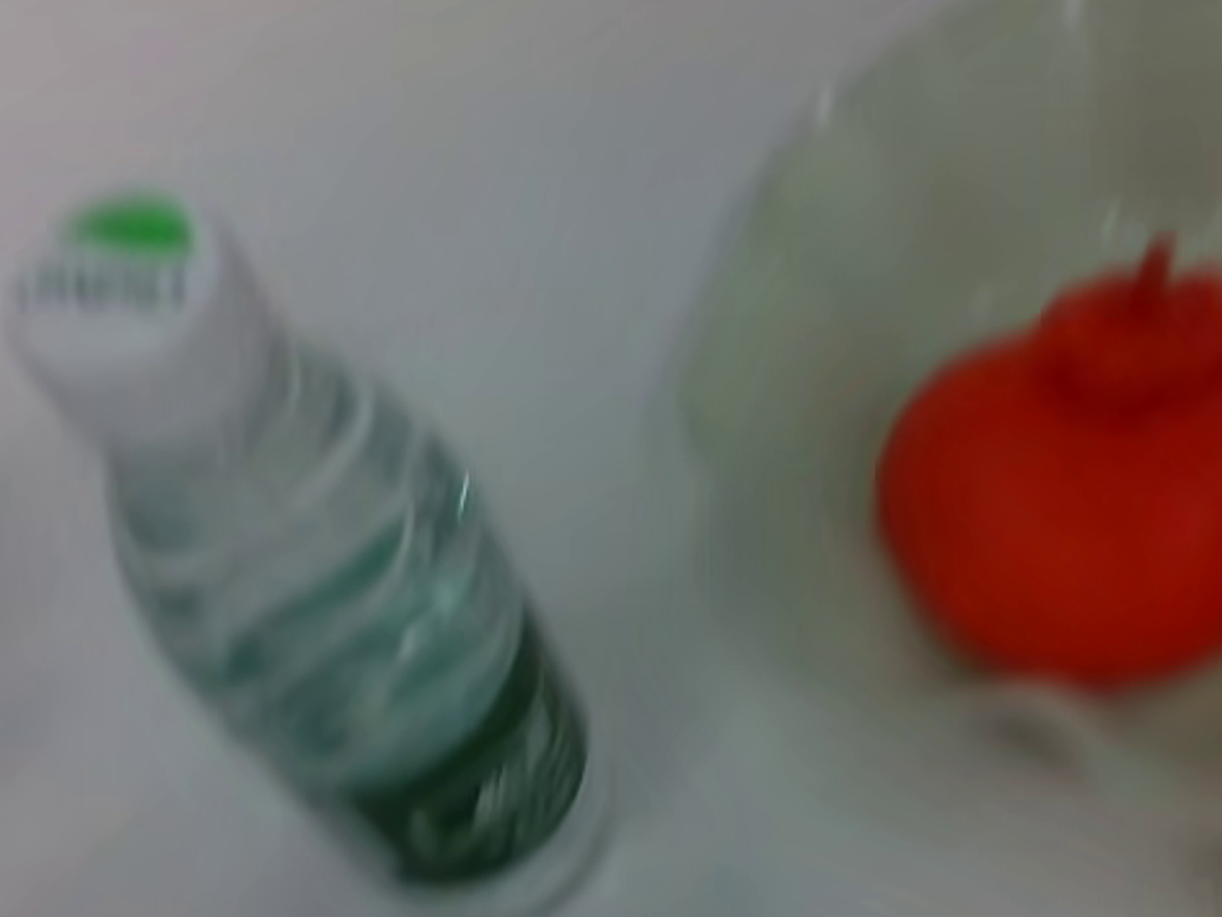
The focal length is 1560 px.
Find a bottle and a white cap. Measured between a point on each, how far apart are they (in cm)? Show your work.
Bottle: at (311, 563), depth ≈ 24.2 cm
White cap: at (141, 319), depth ≈ 20.5 cm
Difference across the image ≈ 3.4 cm
Depth difference = 24.2 − 20.5 = 3.7 cm
Total distance = √(difference across the image² + depth difference²) = √(3.4² + 3.7²) = 5.0 cm
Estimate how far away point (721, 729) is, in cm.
35.8
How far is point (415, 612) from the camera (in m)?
0.257
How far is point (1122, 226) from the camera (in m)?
0.393
